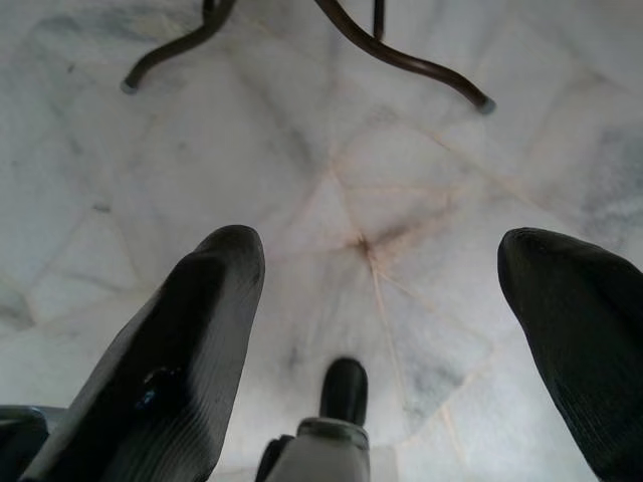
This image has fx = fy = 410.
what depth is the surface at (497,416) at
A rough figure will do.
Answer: 61cm.
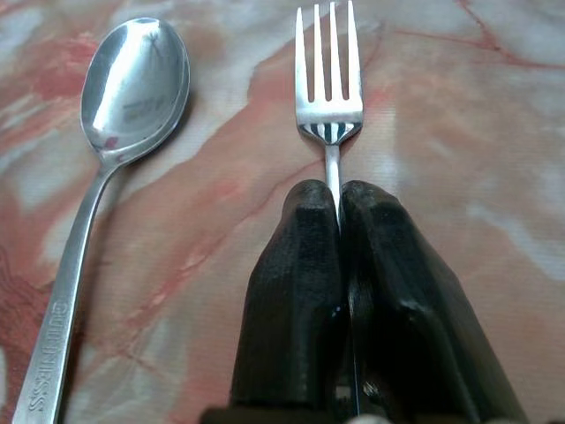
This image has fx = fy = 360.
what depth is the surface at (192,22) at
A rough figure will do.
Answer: 16cm.
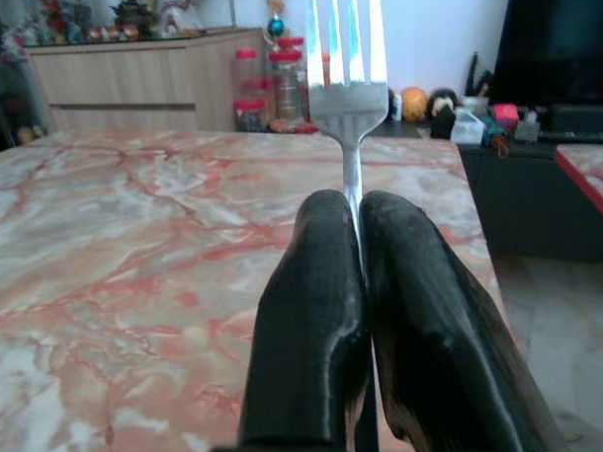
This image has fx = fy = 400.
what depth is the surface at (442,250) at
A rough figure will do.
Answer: 7cm.
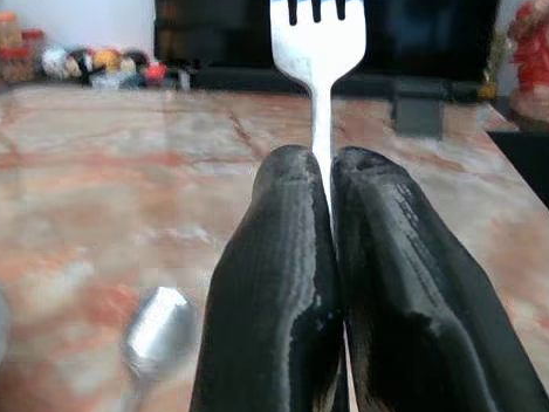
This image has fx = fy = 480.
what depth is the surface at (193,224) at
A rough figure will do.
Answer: 41cm.
